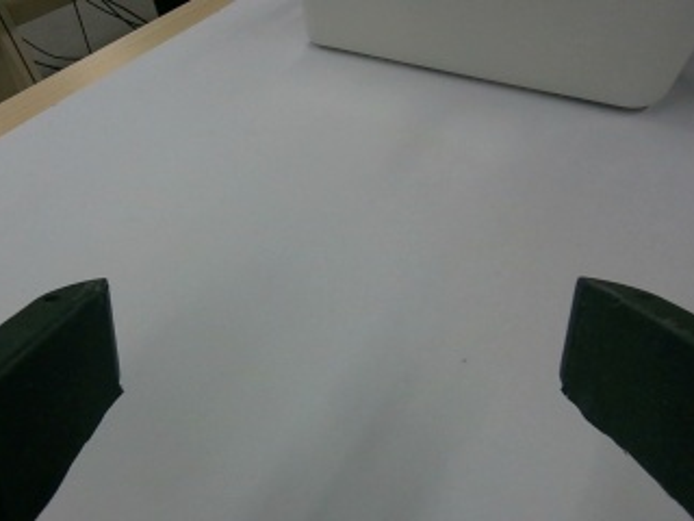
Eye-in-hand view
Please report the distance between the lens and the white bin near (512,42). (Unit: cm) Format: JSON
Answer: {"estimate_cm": 32.0}
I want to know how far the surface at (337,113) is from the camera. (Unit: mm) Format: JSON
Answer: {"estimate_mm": 336}
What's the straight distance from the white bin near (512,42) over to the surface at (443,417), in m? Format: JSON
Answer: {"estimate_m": 0.254}
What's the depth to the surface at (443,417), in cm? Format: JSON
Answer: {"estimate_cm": 18.7}
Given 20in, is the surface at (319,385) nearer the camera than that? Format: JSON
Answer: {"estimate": true}
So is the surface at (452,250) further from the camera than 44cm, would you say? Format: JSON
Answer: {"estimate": false}
